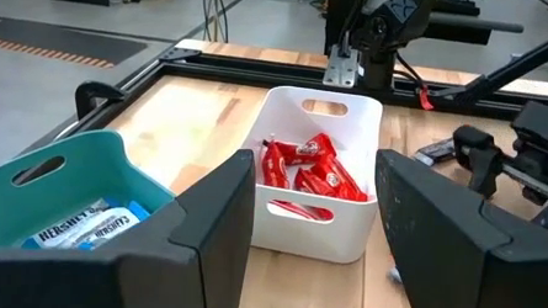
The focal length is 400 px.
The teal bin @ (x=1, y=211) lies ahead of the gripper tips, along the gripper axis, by 0.192m.
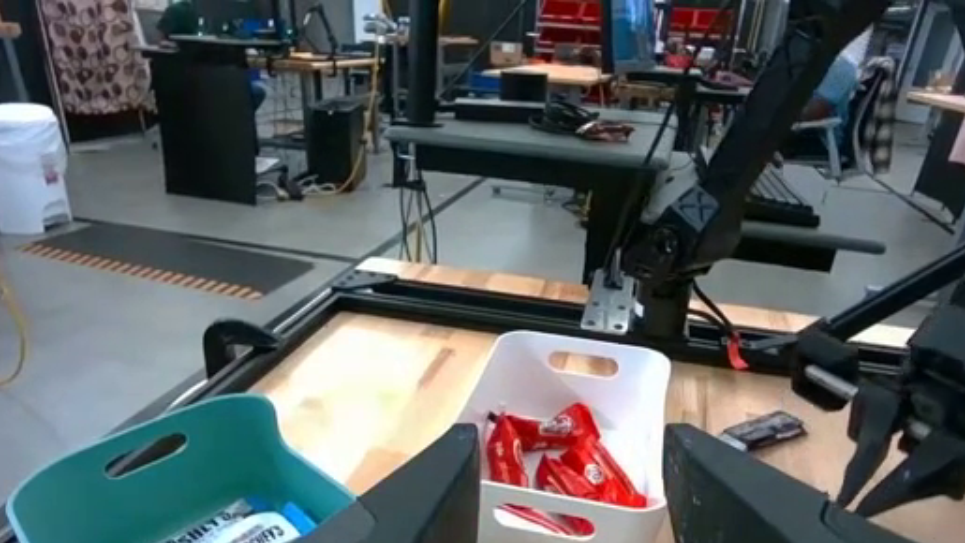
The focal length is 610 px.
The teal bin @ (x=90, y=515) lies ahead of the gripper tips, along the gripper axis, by 0.192m.
